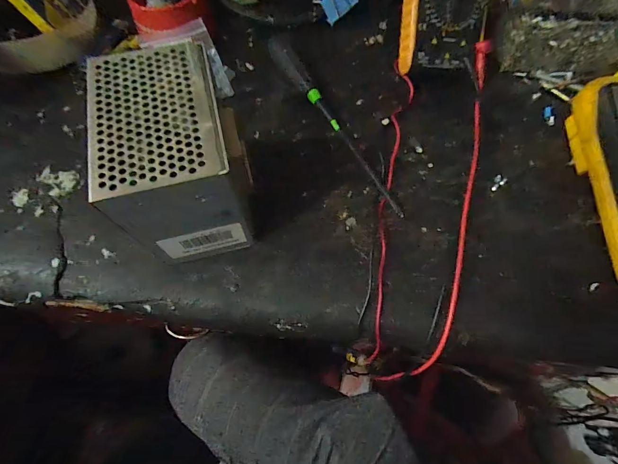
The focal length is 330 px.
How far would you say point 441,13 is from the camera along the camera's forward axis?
12.41 inches

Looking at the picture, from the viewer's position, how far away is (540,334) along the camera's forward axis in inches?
10.12

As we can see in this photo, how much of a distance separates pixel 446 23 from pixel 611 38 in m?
0.159

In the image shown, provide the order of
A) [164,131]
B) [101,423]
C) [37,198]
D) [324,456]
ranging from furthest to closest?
[101,423], [324,456], [37,198], [164,131]

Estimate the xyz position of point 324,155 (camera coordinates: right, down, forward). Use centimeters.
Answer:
(1.5, -7.3, 31.6)

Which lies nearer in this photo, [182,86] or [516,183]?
[182,86]

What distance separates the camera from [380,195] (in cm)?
29.4

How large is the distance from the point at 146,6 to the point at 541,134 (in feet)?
1.397

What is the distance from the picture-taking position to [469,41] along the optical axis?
328mm

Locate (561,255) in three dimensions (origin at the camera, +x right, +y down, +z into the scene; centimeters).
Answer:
(20.6, 1.9, 27.0)

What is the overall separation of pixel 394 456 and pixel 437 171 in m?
0.295

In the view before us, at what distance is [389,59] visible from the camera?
0.370 metres

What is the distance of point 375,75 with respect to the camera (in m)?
0.363

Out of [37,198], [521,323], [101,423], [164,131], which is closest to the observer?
[164,131]

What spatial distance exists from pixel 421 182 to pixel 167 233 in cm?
22.0

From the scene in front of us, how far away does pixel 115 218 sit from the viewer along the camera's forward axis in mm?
197

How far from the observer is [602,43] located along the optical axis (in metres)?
0.323

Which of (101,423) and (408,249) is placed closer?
(408,249)

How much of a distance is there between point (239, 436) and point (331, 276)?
21.5 centimetres

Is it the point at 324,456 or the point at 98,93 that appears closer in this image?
the point at 98,93

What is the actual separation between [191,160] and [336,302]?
151 millimetres

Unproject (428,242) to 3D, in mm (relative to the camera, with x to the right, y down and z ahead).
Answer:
(101, 9, 279)

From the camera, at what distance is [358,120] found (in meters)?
0.335
